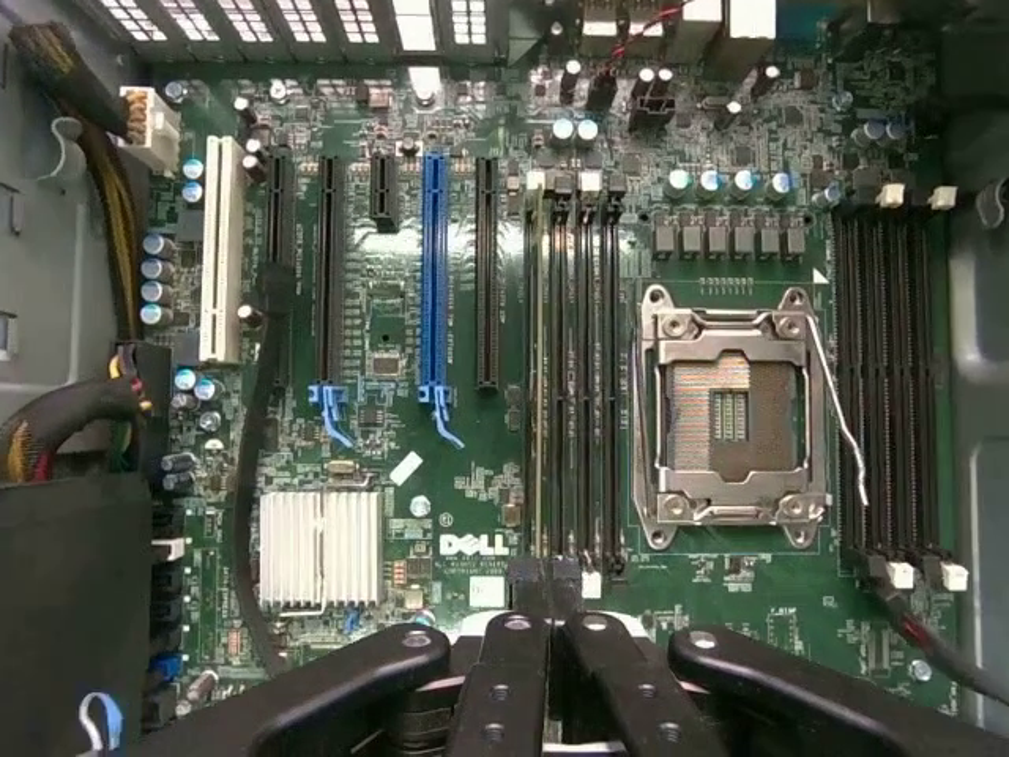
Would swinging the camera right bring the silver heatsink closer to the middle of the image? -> no
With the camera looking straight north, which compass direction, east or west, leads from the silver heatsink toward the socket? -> east
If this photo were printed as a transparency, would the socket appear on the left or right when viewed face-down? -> left
